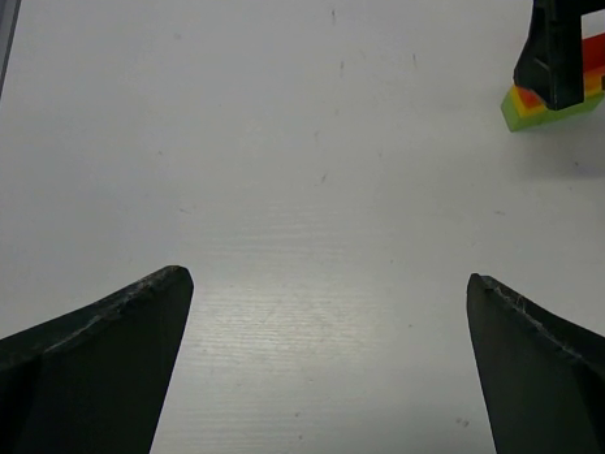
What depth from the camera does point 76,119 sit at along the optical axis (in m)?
0.46

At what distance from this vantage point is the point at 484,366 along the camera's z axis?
126 mm

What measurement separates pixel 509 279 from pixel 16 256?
39.1 centimetres

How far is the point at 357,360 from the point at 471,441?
98mm

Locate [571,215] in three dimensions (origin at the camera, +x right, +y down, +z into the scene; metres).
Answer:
(0.212, -0.009, 0.386)

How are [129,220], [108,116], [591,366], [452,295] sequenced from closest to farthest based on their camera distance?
[591,366], [452,295], [129,220], [108,116]

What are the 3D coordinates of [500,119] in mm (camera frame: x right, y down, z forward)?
(166, -90, 415)

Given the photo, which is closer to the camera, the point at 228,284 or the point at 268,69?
the point at 228,284

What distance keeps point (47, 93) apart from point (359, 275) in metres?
0.32

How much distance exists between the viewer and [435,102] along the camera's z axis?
426 millimetres

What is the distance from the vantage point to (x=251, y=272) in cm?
40.3

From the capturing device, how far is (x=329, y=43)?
45.3cm

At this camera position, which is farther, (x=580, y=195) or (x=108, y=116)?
(x=108, y=116)

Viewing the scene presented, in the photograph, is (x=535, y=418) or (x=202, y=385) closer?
(x=535, y=418)

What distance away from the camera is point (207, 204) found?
0.42 metres

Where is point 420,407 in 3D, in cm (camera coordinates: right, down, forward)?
(8.5, 13.0, 36.1)

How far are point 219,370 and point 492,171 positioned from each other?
10.39 inches

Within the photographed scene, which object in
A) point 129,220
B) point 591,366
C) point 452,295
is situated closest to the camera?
point 591,366

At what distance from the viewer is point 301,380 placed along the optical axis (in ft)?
1.23

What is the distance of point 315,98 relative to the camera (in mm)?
440

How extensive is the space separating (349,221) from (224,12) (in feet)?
0.76

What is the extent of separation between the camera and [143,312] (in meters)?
0.12

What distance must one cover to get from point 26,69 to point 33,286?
20.2cm
